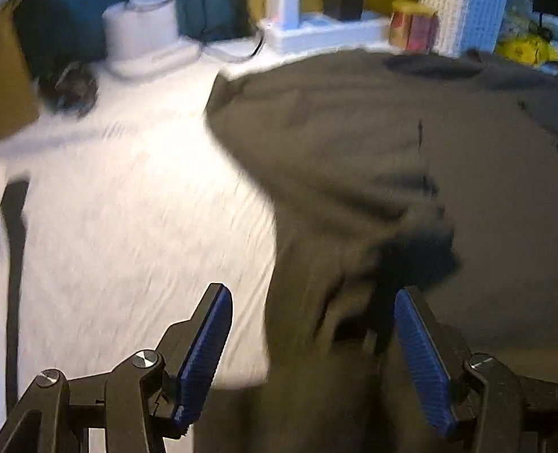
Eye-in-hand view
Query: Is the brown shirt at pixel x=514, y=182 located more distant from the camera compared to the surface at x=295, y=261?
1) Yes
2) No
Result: 1
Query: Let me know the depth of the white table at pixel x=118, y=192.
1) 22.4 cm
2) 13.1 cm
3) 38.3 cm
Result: 1
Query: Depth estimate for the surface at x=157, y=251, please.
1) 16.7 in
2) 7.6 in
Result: 2
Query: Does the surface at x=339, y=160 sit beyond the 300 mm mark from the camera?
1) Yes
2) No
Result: 2
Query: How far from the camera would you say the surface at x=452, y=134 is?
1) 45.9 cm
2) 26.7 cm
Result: 2
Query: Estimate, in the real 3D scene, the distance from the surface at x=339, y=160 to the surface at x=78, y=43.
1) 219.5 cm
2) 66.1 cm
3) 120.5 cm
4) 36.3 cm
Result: 4
